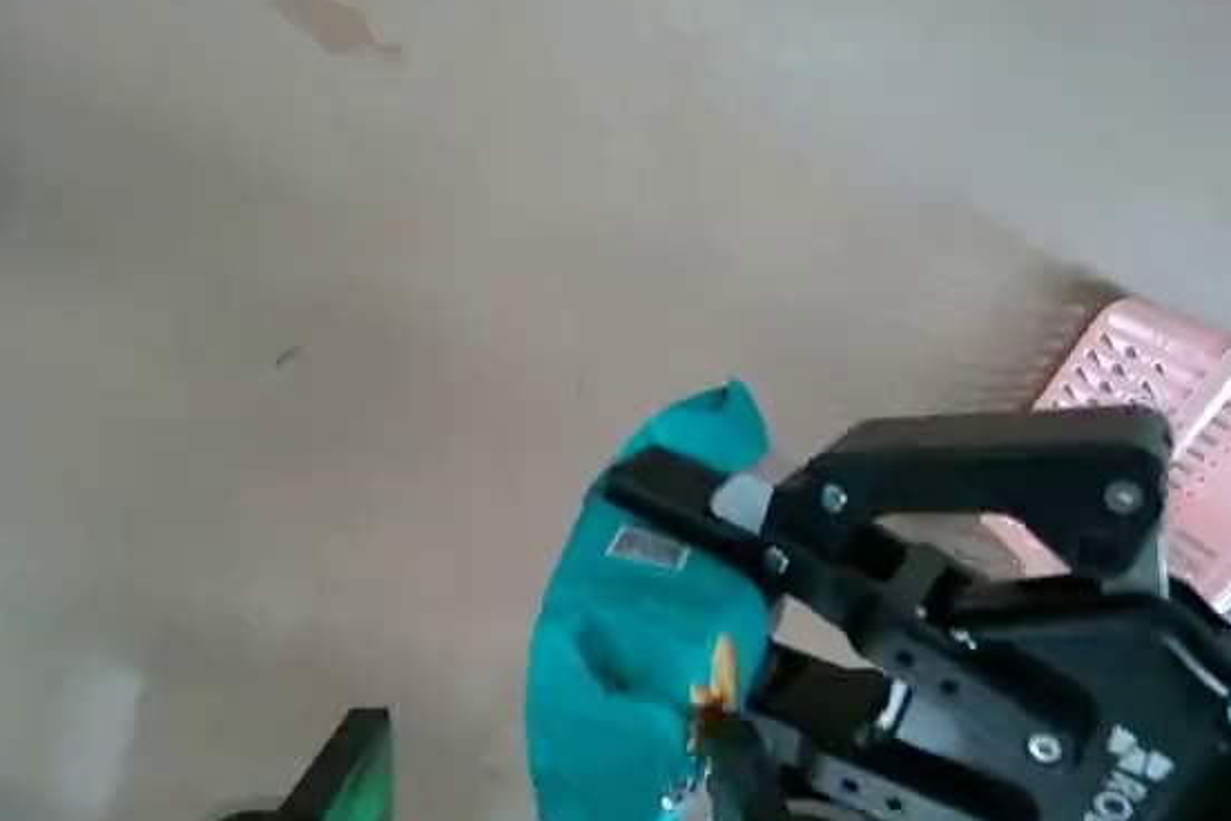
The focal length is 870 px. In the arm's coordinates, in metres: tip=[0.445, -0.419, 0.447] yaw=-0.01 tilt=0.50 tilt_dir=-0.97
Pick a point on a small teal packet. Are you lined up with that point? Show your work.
Small teal packet: pixel (638, 603)
Spot straight below the gripper: (377, 197)
Error right in the picture ≈ 0.024 m
Error up in the picture ≈ 0.008 m (measured in the arm's xy plane; from this camera angle, the point appears below the landing spot)
Picture right, in the arm's axes = (cos(yaw), sin(yaw)) = (cos(-0.01), sin(-0.01)) = (1.000, -0.010)
Picture up, in the arm's axes = (-sin(yaw), cos(yaw)) = (0.010, 1.000)
Move = error right * picture right + error up * picture up = 0.024 * (1.000, -0.010) + 0.008 * (0.010, 1.000) = (0.024, 0.008) m
Target = tip + move = (0.445, -0.419) + (0.024, 0.008) = (0.469, -0.411) m
Distance to move = sqrt(0.024^2 + 0.008^2) = 0.025 m
Lined up (within 0.02 m)? 0.025 >= 0.02, so no
